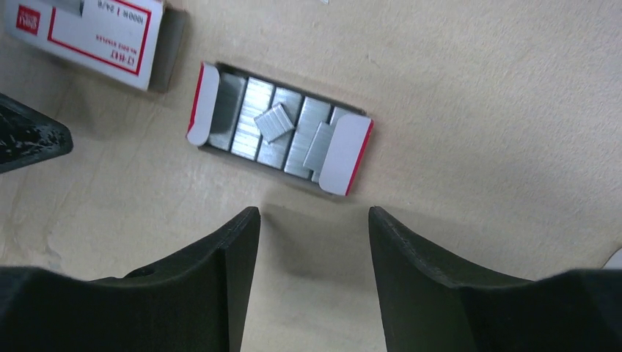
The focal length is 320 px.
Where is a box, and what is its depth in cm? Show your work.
Location: (314, 154)
Edge pixels: (194, 101), (362, 158)
Span in pixels = sqrt((362 - 194)**2 + (158 - 101)**2) = 177 px
True span ~ 7.5 cm
Depth = focal length * true span / span in pixels = 320 * 7.5 / 177 = 13.6 cm
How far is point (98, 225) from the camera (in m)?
0.17
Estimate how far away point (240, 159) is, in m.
0.15
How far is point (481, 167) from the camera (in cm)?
14.3
